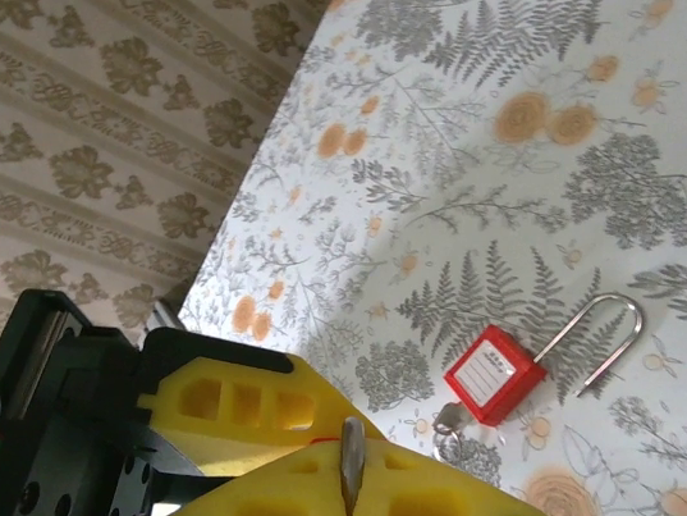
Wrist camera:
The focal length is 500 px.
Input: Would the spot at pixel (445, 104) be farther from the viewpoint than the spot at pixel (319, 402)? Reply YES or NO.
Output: YES.
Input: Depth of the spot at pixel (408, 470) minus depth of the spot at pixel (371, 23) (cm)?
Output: -46.3
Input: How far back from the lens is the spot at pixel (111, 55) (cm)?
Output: 58.6
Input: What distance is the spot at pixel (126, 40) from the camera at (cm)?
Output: 59.0
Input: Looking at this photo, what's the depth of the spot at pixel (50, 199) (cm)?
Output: 59.6
